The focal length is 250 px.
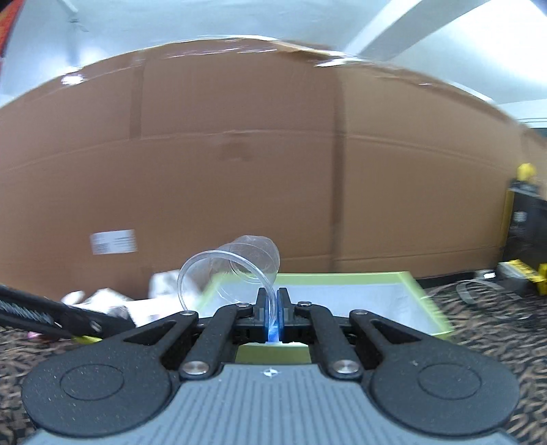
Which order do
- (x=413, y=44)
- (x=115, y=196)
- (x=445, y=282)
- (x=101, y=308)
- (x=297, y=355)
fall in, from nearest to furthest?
1. (x=297, y=355)
2. (x=101, y=308)
3. (x=115, y=196)
4. (x=445, y=282)
5. (x=413, y=44)

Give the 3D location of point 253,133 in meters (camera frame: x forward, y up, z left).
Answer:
(0.391, 0.159, 0.033)

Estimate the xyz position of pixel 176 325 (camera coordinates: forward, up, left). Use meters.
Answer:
(0.079, -0.032, 0.033)

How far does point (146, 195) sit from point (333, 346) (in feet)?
1.338

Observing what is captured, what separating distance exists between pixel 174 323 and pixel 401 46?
1.750m

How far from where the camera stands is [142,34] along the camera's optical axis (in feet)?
3.499

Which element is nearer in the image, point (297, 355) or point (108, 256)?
point (297, 355)

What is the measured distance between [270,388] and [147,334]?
0.047 meters

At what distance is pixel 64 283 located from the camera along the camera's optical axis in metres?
0.396

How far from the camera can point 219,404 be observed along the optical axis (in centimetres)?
4.3

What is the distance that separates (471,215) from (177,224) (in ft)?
2.118

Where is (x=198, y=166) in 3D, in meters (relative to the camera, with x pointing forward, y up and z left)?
(0.391, 0.105, 0.121)

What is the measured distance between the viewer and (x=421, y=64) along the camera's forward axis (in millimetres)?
1206

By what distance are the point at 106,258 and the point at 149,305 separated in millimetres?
135

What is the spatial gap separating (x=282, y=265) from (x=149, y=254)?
0.782 ft

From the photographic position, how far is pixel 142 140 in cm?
36.5

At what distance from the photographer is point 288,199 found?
0.426 metres

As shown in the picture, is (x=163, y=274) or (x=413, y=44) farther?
(x=413, y=44)

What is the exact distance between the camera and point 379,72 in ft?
1.276

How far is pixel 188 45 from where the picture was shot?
1.095 feet

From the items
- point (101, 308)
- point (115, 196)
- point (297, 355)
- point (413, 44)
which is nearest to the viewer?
point (297, 355)

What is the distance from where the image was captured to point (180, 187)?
395mm
